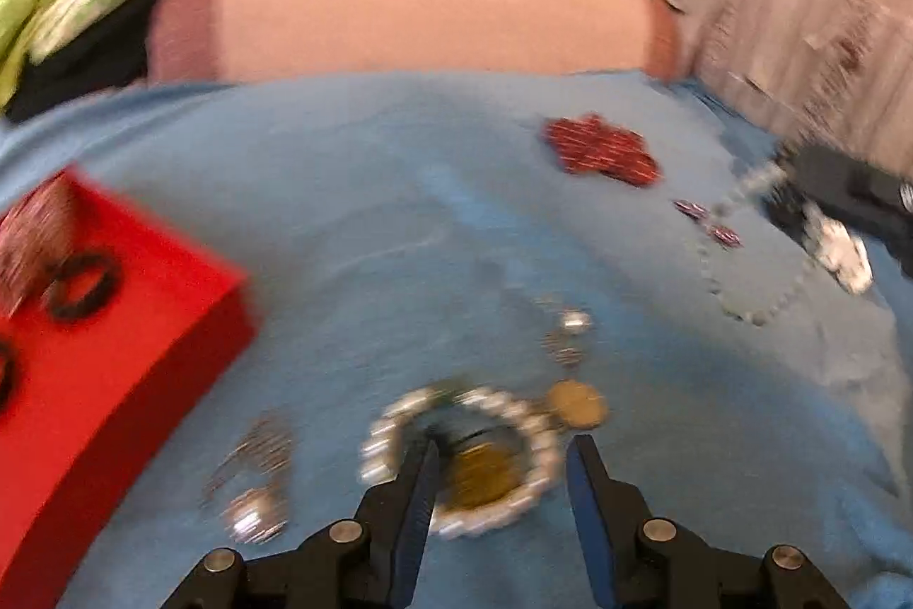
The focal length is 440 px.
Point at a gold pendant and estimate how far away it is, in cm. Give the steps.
Location: (576, 404)
Edges: (557, 383), (598, 424)
Size in the image = √((598 − 557)² + (424 − 383)²) = 58 px
Physical size ≈ 2.7 cm
Distance from the camera = focal length × physical size ÷ size in the image = 440 × 2.7 ÷ 58 = 20.5 cm
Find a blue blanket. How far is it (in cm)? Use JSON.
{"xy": [402, 218], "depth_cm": 24.9}
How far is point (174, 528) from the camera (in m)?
0.114
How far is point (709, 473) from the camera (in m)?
0.177
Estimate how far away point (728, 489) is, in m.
0.173
